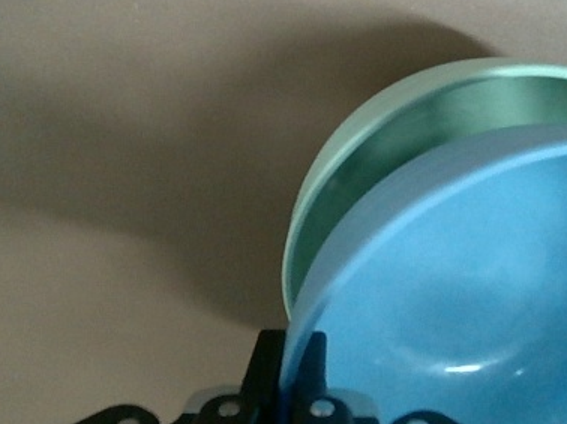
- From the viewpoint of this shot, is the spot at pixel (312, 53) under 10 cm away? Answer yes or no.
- No.
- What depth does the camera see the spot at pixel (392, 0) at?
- About 18.9 cm.
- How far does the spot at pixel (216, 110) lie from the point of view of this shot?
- About 20.6 cm.
